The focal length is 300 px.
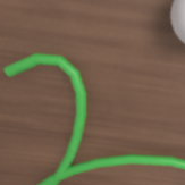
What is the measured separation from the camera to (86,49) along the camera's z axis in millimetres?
167

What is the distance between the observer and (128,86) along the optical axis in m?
0.167

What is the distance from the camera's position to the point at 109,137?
17.7 centimetres

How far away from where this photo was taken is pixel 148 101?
167 mm

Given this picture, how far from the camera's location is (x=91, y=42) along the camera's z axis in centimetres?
16.6

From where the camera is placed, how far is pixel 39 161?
19.1cm

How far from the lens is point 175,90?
16.2 cm

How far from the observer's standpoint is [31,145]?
0.621 ft

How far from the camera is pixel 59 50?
17.1cm
